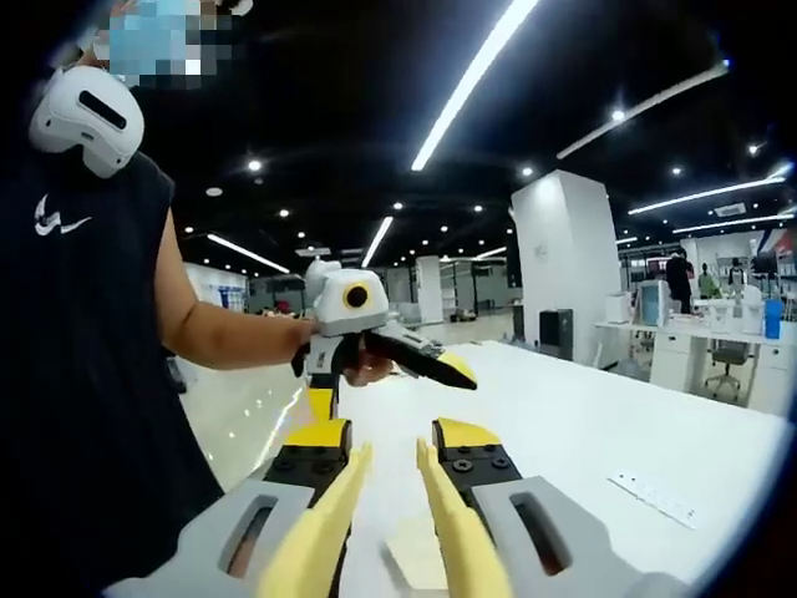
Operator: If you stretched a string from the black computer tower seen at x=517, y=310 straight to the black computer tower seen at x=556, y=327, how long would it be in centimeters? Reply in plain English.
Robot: The Euclidean distance from the black computer tower seen at x=517, y=310 to the black computer tower seen at x=556, y=327 measures 111.6 centimeters.
